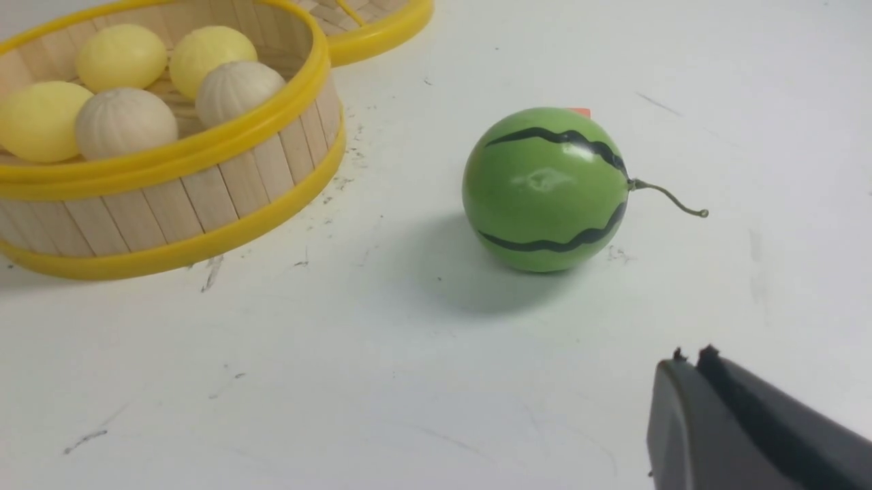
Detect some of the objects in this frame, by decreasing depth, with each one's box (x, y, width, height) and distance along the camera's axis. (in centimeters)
round bamboo steamer basket: [0, 0, 345, 280]; 30.9 cm
green toy watermelon: [463, 108, 245, 164]; 25.4 cm

